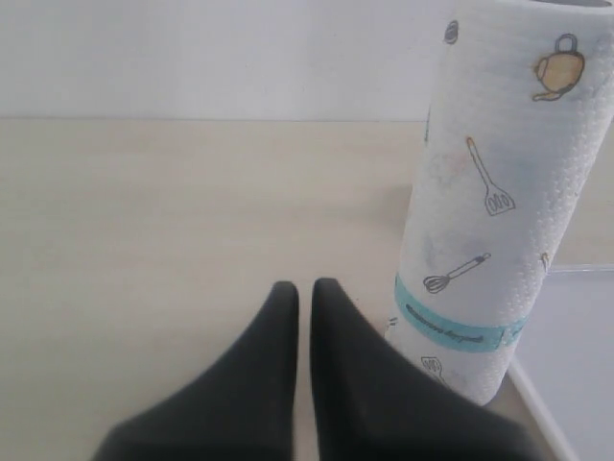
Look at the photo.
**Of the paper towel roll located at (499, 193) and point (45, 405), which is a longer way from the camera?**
Point (45, 405)

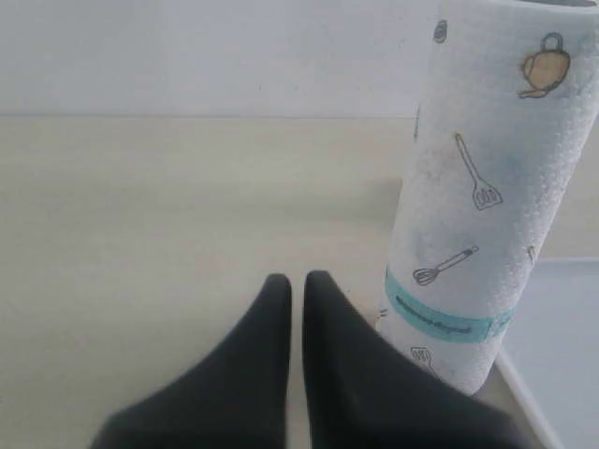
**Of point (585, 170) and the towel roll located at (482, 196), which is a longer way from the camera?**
Point (585, 170)

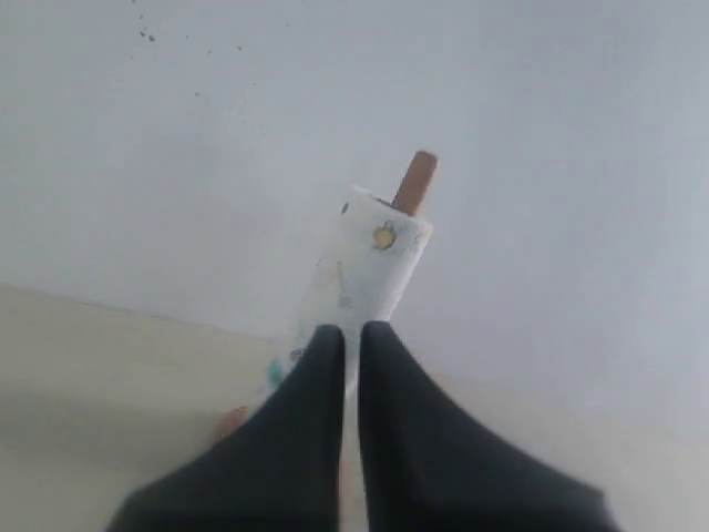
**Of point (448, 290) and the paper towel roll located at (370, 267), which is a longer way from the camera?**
Point (448, 290)

